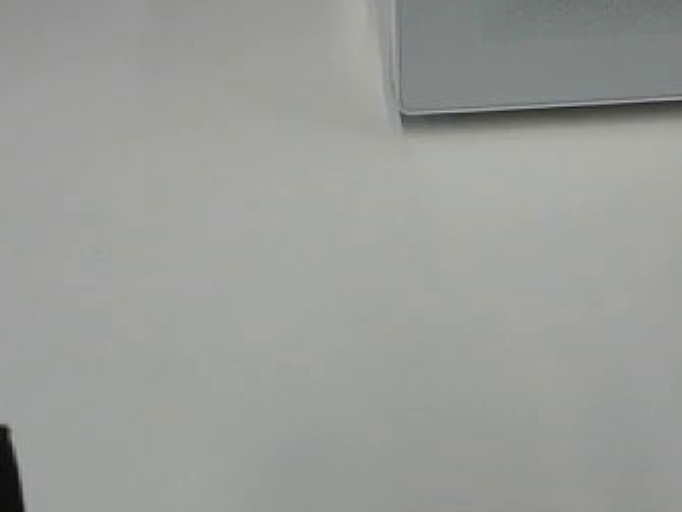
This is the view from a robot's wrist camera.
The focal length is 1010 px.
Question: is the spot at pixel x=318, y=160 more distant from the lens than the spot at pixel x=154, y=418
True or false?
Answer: true

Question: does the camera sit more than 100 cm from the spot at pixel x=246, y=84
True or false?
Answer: false

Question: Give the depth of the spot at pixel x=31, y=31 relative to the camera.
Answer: about 59.7 cm

